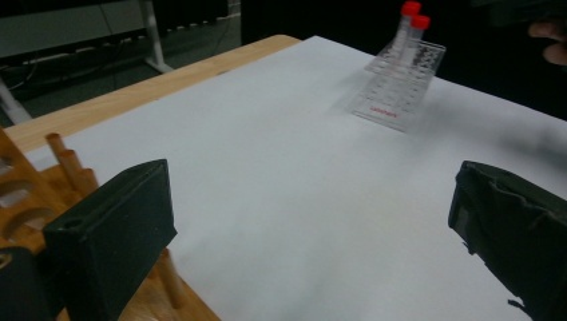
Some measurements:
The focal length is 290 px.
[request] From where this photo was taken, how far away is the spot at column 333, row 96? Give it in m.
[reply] approx. 0.453 metres
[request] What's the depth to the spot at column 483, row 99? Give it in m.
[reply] approx. 0.485 metres
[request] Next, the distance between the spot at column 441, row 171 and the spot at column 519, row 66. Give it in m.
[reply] approx. 0.607 metres
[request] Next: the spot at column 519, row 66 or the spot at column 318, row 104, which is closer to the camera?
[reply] the spot at column 318, row 104
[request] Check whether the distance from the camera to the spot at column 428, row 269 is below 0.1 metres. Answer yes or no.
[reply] no
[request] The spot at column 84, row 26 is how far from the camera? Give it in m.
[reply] approx. 1.424 metres
